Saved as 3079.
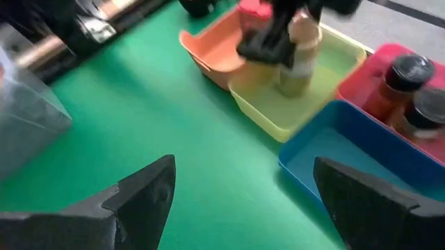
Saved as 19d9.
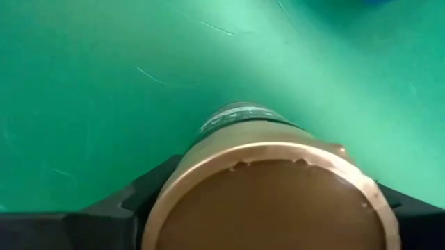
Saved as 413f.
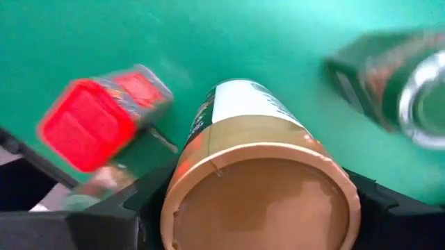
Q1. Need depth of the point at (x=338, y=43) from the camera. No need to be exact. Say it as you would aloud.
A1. Eighteen centimetres.

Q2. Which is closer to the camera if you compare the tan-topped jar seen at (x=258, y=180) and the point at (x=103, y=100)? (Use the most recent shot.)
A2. The tan-topped jar seen at (x=258, y=180).

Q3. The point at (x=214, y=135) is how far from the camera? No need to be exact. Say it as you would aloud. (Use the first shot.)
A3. Thirty-nine centimetres.

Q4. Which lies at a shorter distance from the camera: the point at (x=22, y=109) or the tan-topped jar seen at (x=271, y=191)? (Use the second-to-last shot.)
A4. The tan-topped jar seen at (x=271, y=191).

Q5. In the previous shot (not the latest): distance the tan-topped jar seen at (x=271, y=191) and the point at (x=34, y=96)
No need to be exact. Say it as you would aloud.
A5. Nineteen centimetres.

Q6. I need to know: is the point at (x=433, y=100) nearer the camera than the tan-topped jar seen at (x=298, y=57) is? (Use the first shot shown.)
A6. Yes.

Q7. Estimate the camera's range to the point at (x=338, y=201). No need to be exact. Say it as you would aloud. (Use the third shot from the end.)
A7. Nine centimetres.

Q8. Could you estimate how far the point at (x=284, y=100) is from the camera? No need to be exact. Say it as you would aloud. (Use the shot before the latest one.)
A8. Fifteen centimetres.

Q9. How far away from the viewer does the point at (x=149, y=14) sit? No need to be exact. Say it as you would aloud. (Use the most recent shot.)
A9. Nineteen centimetres.

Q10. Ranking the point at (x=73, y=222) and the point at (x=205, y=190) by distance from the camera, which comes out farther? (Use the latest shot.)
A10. The point at (x=205, y=190).

